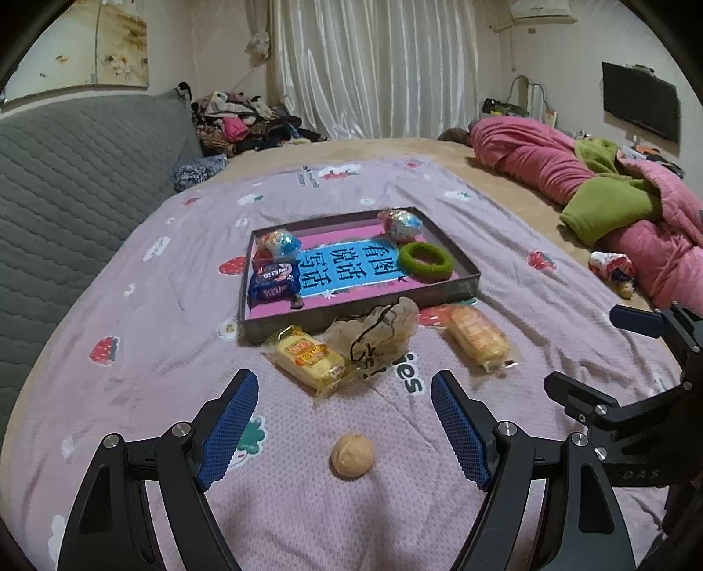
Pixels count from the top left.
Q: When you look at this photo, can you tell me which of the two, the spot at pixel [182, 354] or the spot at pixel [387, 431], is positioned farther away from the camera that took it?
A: The spot at pixel [182, 354]
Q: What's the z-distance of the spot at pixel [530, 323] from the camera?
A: 0.274 m
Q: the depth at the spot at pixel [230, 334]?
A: 0.304 m
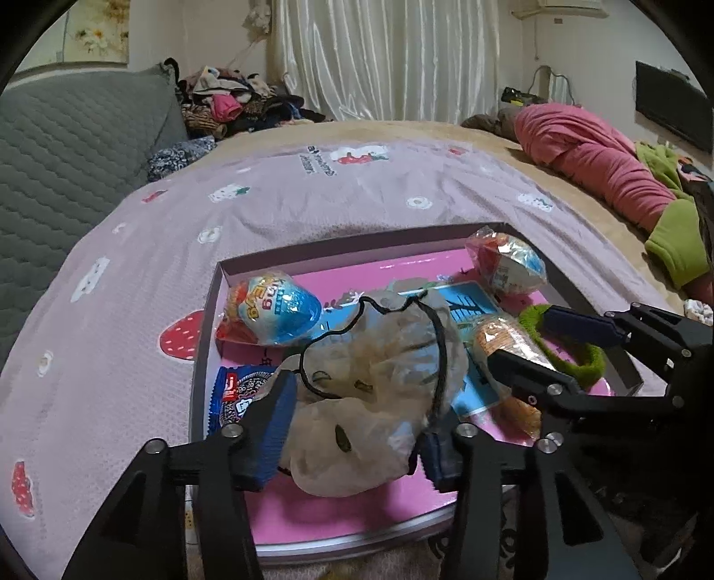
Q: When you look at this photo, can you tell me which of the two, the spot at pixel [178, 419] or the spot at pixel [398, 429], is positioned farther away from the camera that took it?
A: The spot at pixel [178, 419]
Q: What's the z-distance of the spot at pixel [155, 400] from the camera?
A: 0.155 m
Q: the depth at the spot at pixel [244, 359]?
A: 0.187 m
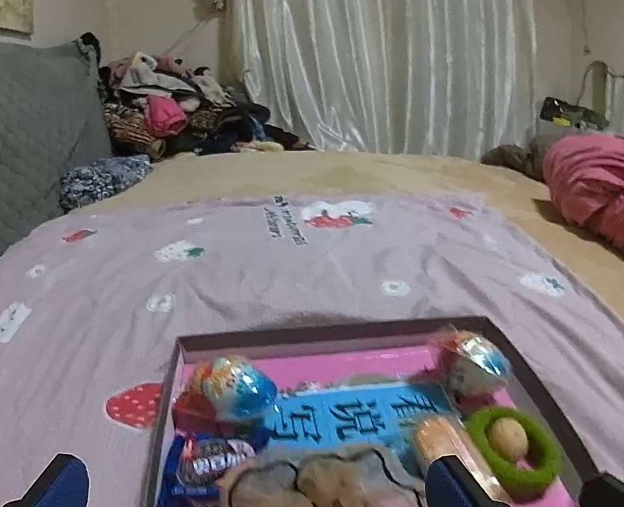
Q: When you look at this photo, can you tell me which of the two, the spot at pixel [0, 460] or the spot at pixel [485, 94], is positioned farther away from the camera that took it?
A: The spot at pixel [485, 94]
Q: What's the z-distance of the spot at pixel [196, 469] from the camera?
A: 0.216 m
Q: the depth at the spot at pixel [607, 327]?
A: 0.418 m
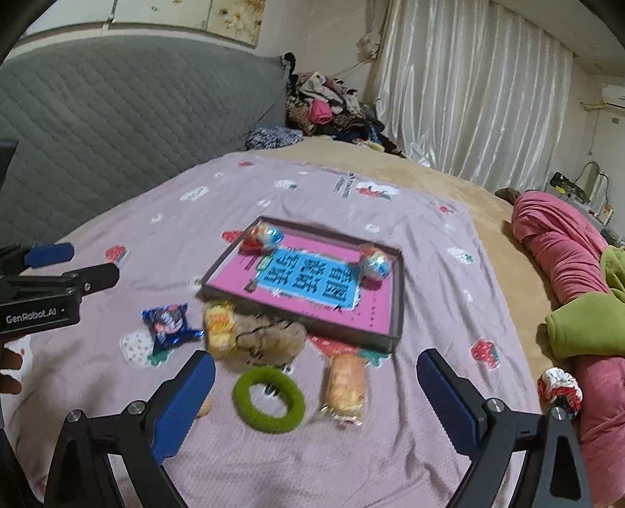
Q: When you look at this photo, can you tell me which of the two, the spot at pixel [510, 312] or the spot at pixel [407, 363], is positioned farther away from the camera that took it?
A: The spot at pixel [510, 312]
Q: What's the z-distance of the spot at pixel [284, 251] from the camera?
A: 0.492 m
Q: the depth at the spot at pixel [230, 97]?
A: 1.035 m
